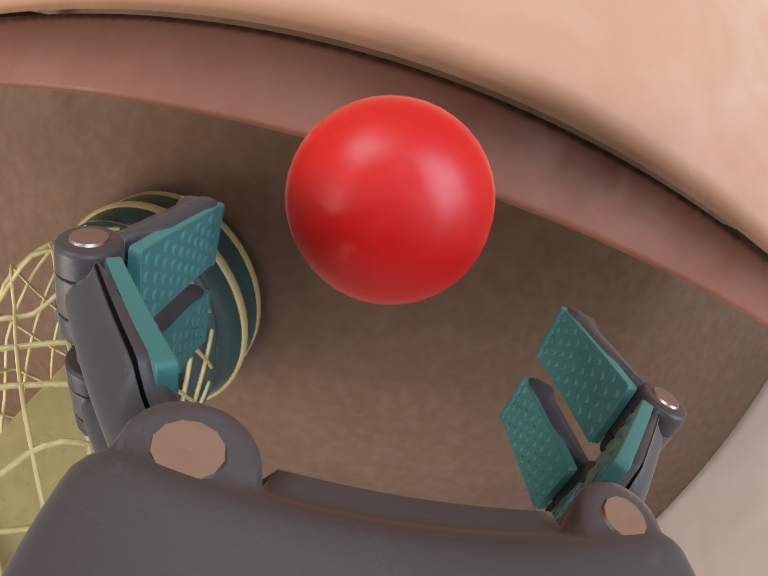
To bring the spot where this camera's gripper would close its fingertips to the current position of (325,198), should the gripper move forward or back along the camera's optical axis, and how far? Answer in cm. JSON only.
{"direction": "back", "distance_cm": 4.9}

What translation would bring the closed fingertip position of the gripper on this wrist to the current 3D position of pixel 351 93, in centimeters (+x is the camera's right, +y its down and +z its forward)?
(-1.4, -10.5, 4.7)

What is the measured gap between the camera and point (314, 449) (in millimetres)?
1234

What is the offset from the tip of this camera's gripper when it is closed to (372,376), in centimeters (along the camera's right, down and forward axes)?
(-3.1, 23.9, 98.3)

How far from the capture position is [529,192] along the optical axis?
7.70 inches

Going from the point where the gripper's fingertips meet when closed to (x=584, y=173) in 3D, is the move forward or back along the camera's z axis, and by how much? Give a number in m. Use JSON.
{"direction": "forward", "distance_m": 0.062}

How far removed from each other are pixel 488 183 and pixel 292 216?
44 mm

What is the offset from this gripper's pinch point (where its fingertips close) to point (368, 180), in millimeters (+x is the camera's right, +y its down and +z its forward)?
(-1, -33, -52)

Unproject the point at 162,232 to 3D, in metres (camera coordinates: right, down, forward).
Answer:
(-0.050, -0.013, 0.080)

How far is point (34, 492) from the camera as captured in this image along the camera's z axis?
42.1 centimetres

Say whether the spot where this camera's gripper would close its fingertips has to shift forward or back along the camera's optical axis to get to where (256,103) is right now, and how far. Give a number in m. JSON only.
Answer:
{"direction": "forward", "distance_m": 0.048}

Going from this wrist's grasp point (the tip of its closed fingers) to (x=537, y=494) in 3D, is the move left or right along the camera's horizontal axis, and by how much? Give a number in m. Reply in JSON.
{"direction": "right", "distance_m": 0.049}

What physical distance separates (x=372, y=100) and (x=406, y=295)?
4.5 centimetres

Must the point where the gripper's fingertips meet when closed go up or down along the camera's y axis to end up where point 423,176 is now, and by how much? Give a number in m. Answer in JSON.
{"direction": "up", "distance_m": 0.034}

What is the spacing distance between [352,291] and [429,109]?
0.04m

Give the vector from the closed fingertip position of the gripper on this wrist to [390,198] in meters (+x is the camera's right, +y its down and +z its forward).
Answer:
(0.003, -0.030, -0.051)

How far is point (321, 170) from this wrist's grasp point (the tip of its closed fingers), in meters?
0.06

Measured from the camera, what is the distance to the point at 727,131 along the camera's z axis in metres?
0.14

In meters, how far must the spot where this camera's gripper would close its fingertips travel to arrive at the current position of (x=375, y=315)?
0.91

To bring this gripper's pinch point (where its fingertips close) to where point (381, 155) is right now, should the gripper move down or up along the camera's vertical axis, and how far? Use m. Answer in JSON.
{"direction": "up", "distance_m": 0.038}
